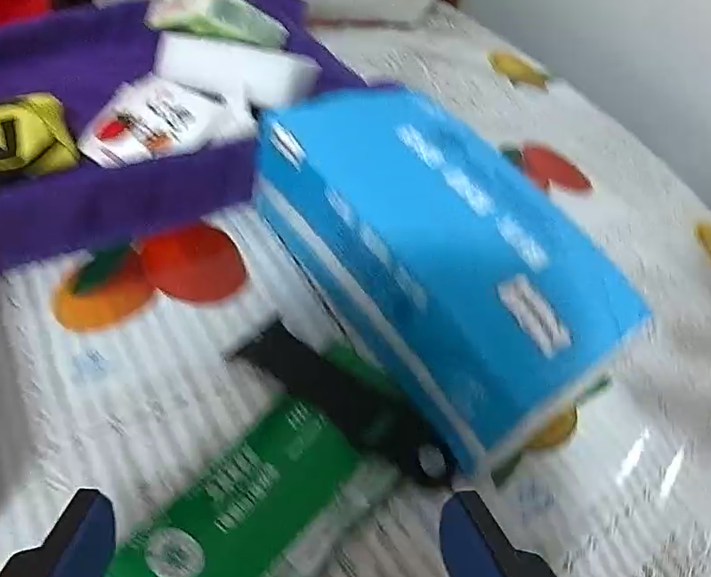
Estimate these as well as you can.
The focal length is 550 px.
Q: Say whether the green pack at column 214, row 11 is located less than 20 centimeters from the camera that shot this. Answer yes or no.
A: No.
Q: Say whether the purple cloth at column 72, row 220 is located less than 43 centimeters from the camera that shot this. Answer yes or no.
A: Yes.
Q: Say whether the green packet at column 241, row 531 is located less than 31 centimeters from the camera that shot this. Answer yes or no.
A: Yes.
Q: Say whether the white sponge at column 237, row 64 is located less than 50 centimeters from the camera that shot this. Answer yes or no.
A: Yes.
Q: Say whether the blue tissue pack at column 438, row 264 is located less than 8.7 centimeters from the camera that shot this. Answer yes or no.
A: No.
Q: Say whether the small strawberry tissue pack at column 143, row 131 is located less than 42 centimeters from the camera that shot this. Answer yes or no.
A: Yes.
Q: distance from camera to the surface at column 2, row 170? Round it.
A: Approximately 20 centimeters.
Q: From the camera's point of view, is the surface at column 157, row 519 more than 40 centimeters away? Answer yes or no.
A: No.
